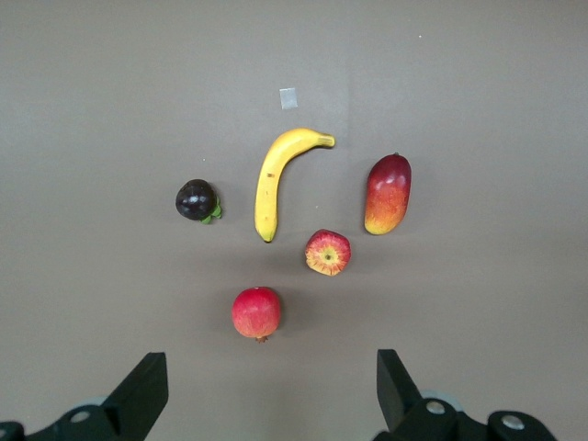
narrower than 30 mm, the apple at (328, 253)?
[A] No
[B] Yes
A

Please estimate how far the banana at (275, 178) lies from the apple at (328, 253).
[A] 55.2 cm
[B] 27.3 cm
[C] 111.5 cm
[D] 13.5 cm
D

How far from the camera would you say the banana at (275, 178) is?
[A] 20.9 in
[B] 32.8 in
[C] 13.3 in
A

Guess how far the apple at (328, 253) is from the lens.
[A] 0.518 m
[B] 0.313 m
A

